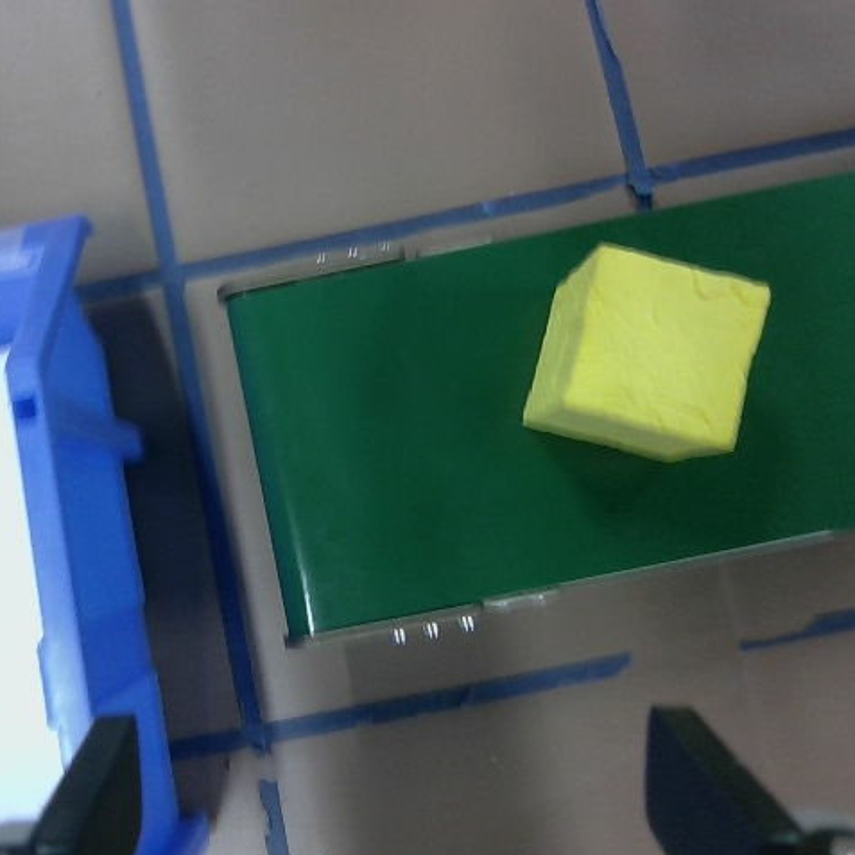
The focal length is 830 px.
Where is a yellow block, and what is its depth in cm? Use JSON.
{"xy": [647, 350], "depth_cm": 29.0}
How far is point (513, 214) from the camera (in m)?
0.421
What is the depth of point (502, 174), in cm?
42.2
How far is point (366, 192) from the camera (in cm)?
42.5
